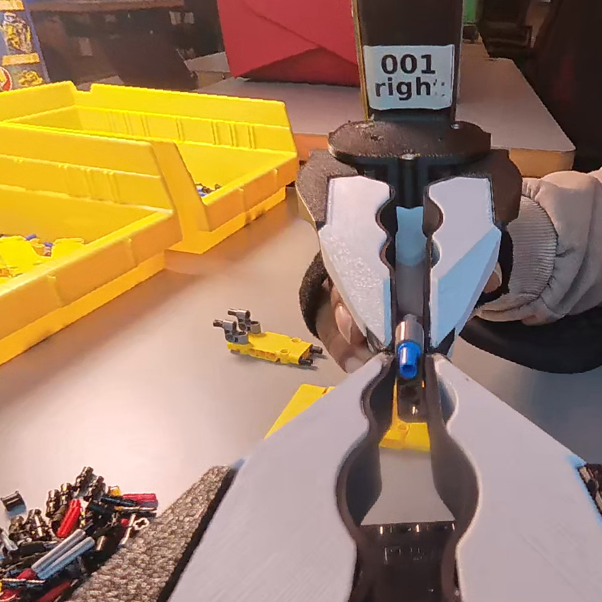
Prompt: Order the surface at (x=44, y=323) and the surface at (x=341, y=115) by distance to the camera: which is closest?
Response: surface at (x=44, y=323)

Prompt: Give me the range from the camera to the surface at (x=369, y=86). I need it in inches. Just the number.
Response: 11

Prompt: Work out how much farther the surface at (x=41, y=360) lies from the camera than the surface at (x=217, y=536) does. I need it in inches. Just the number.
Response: 13

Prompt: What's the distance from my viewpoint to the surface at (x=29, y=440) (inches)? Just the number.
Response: 13

